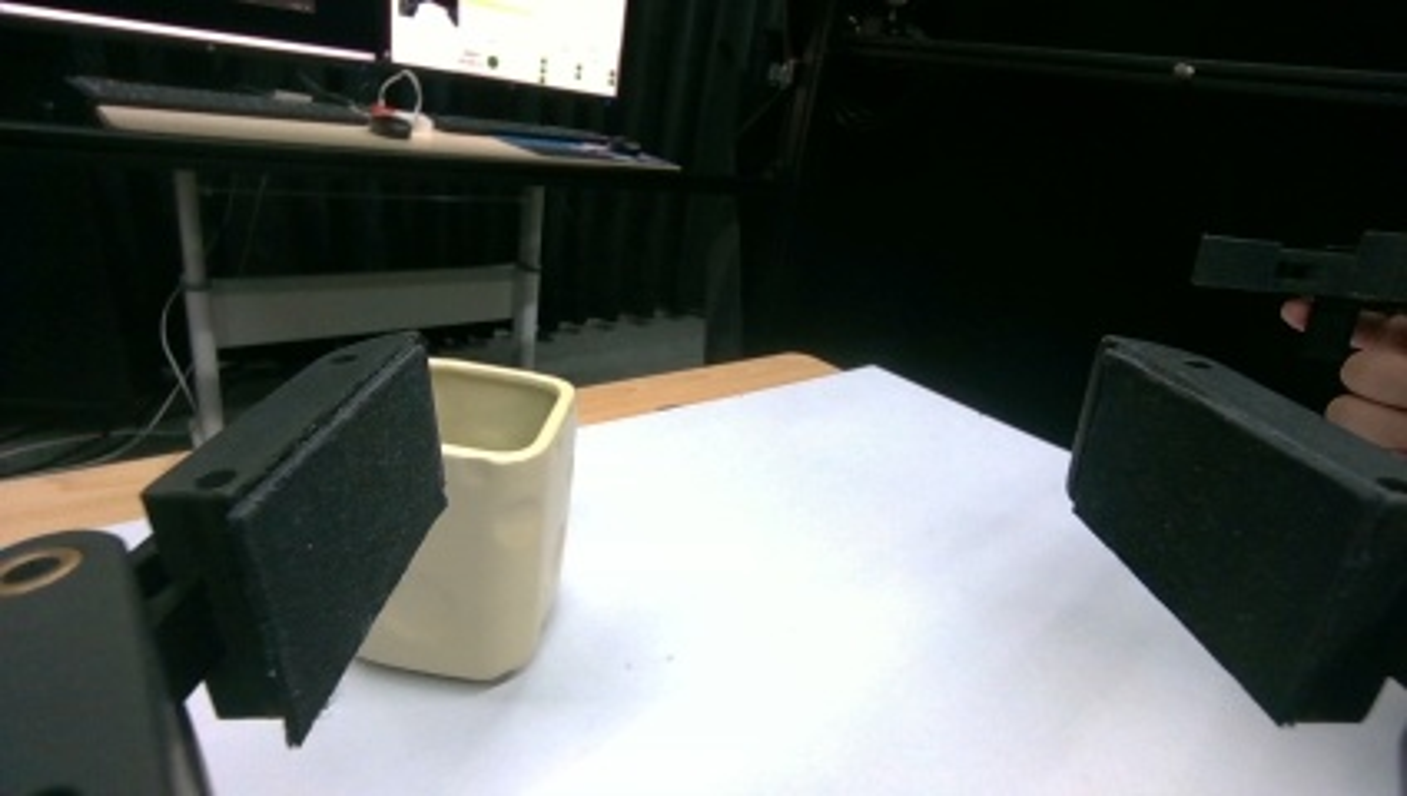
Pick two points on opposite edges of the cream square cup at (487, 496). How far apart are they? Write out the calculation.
Actual size ≈ 12.7 cm
Edges: (445, 674), (519, 368)
Apparent size = √((519 - 445)² + (674 - 368)²) = 315 px
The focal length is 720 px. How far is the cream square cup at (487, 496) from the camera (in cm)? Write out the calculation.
Depth = focal length · actual size / apparent size = 720 · 12.7 / 315 = 29.0 cm
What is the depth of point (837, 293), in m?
1.693
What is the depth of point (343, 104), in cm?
150.2
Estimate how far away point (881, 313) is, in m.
1.601
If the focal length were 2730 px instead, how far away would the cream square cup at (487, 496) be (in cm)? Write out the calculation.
Depth = focal length · actual size / apparent size = 2730 · 12.7 / 315 = 110.1 cm
